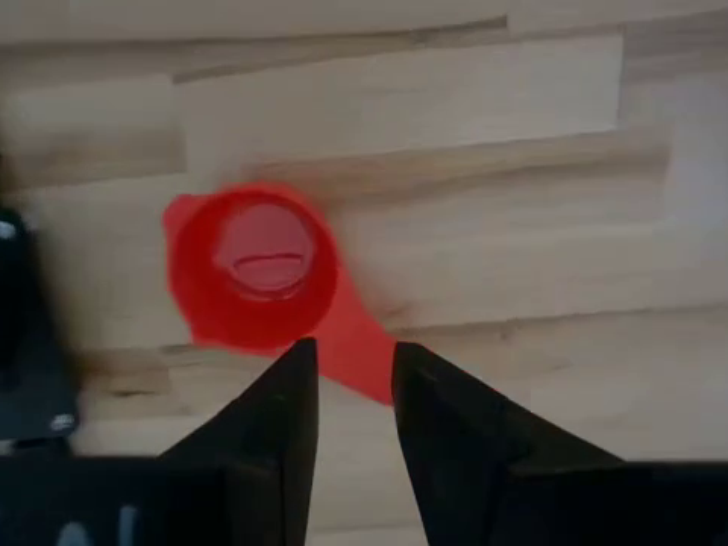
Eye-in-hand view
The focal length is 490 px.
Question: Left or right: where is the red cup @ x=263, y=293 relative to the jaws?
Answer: left

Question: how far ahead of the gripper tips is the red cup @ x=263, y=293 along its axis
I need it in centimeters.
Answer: 14.3

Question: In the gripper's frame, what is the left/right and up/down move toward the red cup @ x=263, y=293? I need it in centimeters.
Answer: left: 3.8, down: 4.0

